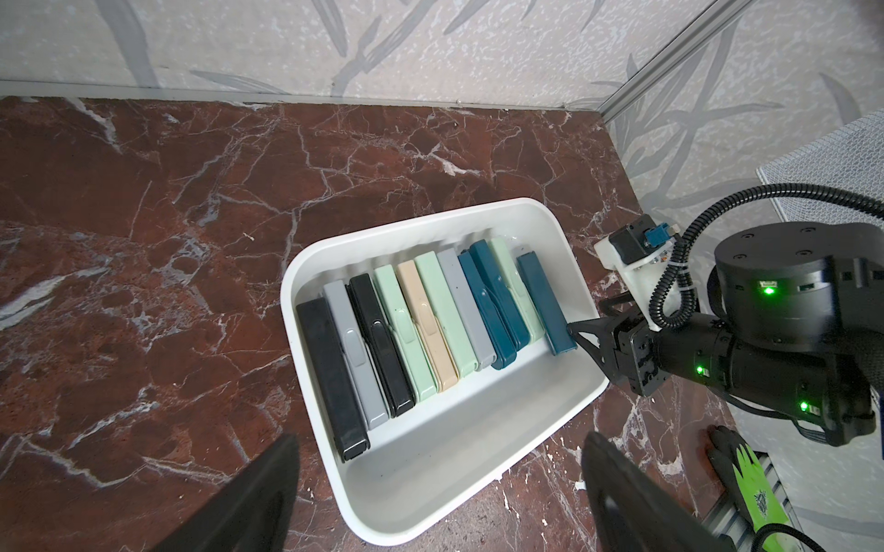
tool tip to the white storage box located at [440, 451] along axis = 0.15 metres
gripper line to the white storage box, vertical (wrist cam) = 0.22 metres down
